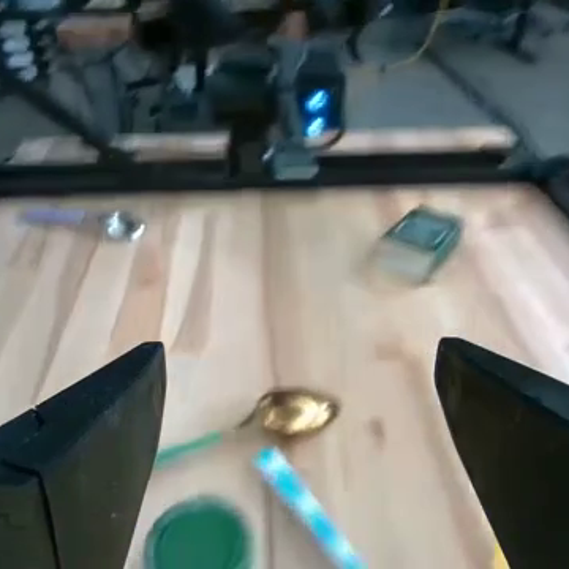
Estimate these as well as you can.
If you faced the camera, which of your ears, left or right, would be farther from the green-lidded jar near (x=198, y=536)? left
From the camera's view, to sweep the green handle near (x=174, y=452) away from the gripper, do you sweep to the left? yes
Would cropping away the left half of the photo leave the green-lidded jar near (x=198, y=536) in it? no
